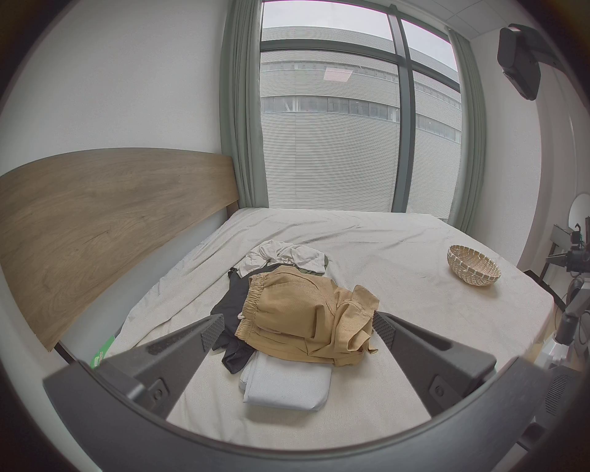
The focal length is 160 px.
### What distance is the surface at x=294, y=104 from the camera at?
about 1.181 m

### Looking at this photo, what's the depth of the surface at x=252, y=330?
about 0.295 m

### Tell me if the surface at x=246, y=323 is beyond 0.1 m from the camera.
yes

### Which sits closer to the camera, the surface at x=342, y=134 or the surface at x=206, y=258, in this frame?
the surface at x=206, y=258

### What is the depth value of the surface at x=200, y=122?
about 0.828 m

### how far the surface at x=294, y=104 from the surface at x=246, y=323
about 1.638 m

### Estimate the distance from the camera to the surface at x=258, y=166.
about 1.268 m

